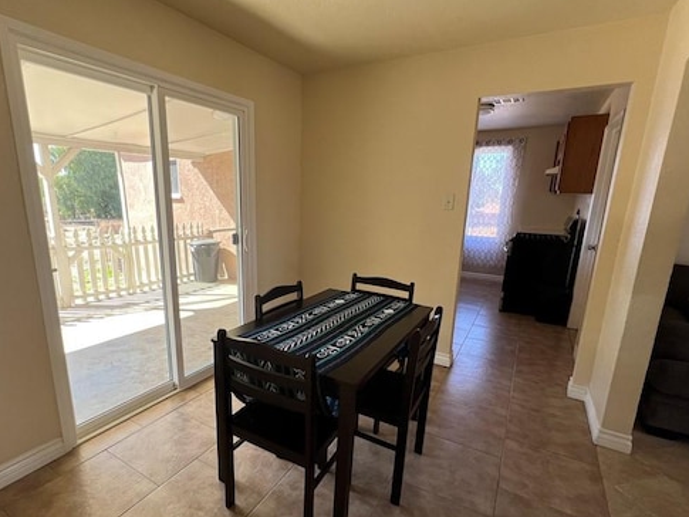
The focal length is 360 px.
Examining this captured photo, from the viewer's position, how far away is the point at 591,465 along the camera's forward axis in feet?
6.65

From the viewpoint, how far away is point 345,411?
126cm

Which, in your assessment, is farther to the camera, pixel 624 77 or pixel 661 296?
pixel 624 77

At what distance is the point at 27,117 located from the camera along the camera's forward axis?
150 centimetres

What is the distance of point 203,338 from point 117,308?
5.02 feet

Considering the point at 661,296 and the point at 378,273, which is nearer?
the point at 661,296

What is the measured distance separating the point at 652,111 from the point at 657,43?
38 cm

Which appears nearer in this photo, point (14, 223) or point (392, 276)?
point (14, 223)

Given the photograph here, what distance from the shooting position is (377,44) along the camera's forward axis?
2672 millimetres

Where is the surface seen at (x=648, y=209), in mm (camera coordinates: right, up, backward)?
(1520, 238, -2063)

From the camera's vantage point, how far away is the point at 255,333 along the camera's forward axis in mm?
1634

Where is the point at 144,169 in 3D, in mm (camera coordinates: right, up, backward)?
(-1785, 778, -3061)

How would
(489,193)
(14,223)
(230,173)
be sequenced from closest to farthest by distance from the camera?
(14,223), (230,173), (489,193)

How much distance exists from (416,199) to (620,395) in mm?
1783

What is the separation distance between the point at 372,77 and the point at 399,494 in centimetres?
289

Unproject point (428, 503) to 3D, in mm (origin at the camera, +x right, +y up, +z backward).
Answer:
(373, -1133, -1661)

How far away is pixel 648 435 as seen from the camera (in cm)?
232

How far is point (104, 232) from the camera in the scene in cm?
394

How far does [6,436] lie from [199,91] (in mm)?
2194

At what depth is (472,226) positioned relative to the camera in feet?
20.3

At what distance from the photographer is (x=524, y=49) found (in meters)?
2.62

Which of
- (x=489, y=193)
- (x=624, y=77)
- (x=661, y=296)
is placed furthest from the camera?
(x=489, y=193)

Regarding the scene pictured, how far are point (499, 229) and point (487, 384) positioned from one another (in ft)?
12.3
